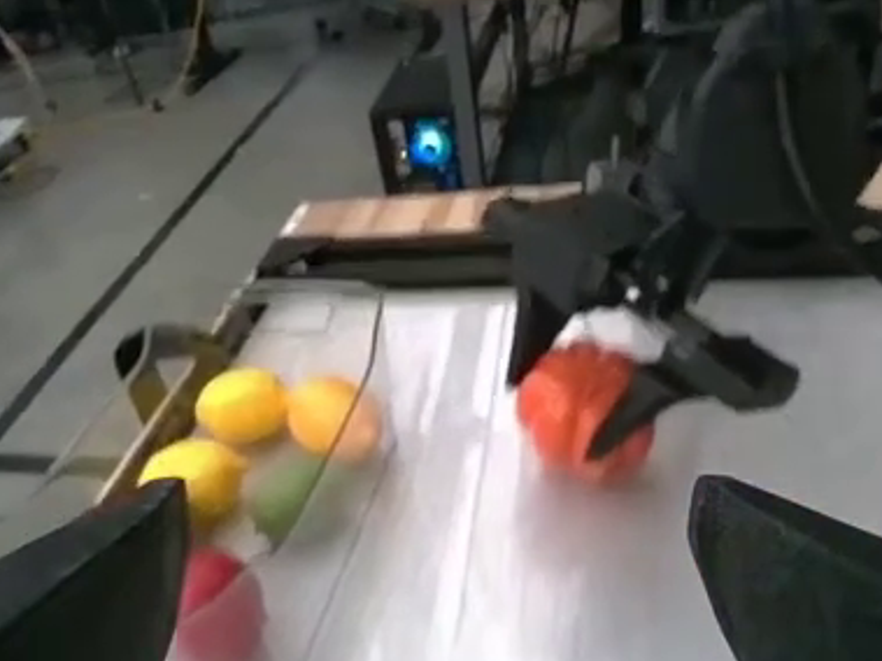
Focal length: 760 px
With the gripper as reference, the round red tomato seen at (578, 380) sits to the right.
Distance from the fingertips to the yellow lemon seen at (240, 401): forty-two centimetres.
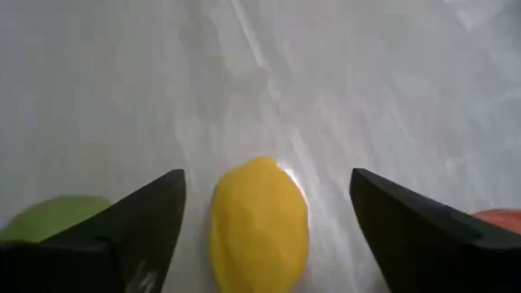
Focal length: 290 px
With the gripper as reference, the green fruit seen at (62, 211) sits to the left.
